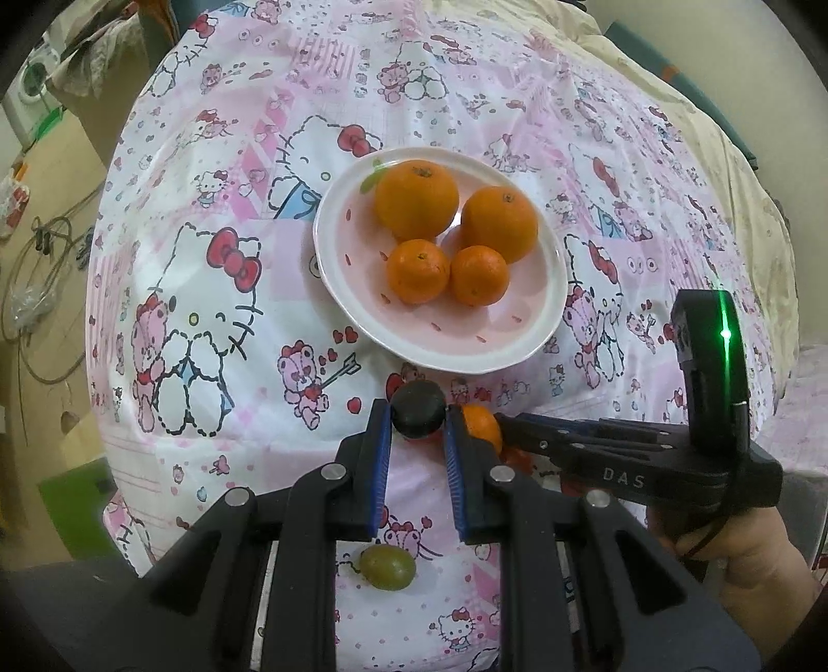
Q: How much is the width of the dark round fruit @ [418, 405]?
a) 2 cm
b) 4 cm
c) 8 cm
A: a
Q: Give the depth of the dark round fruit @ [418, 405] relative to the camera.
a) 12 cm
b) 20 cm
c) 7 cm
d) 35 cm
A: a
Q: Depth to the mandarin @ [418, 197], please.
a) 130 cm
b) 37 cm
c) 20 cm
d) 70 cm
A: c
